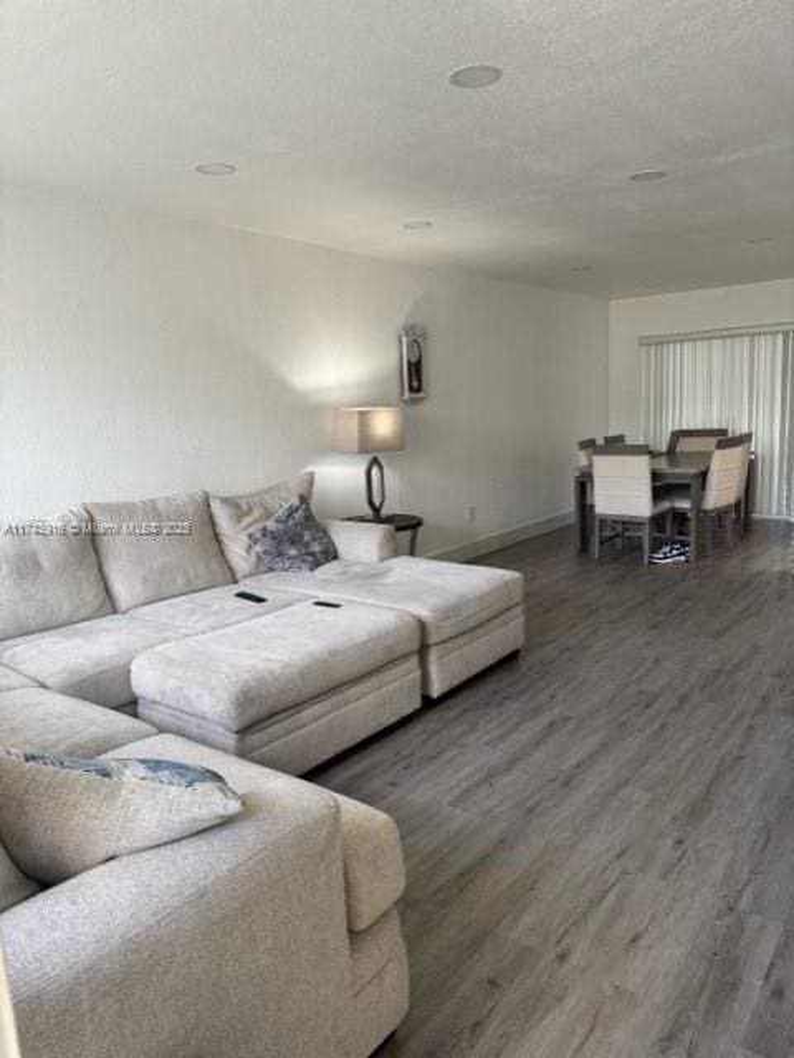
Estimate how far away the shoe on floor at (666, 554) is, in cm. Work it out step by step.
Edge pixels: (649, 555), (690, 551)
True span ≈ 34.6 cm
Span in the image = √((690 − 649)² + (555 − 551)²) = 41 px
Focal length ≈ 740 px
Distance from the camera = focal length × true span / span in the image = 740 × 34.6 / 41 = 624.5 cm
